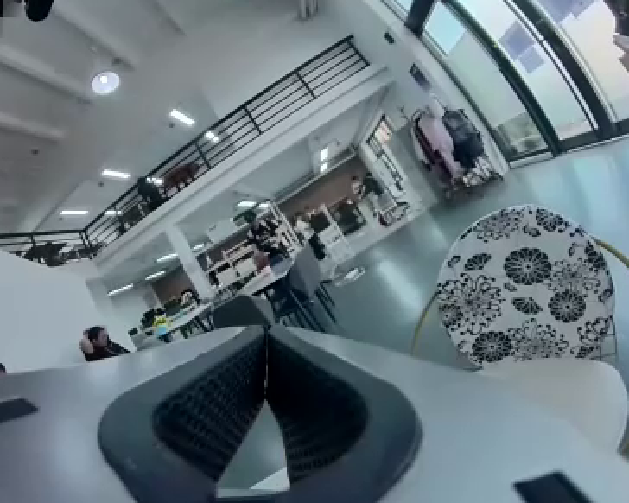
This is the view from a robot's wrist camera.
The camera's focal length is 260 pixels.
Tell me how far into the scene point (417, 178) sits, measured from the camera.
Options: 511 cm | 757 cm
=> 511 cm
Tell me how far into the scene point (171, 66) sits, measured from the camera.
Options: 413 cm | 191 cm | 895 cm
=> 413 cm
Tell me how far into the scene point (324, 258) sits, measured from the camera.
Options: 1304 cm | 699 cm | 4538 cm | 2432 cm
=> 699 cm
Tell me how far into the scene point (329, 21) sits, measured from the camera.
Options: 1080 cm | 417 cm | 1738 cm | 671 cm
=> 417 cm
Tell me how far into the scene point (417, 85) sits, measured from the camera.
Options: 196 cm | 104 cm | 694 cm | 369 cm
=> 369 cm
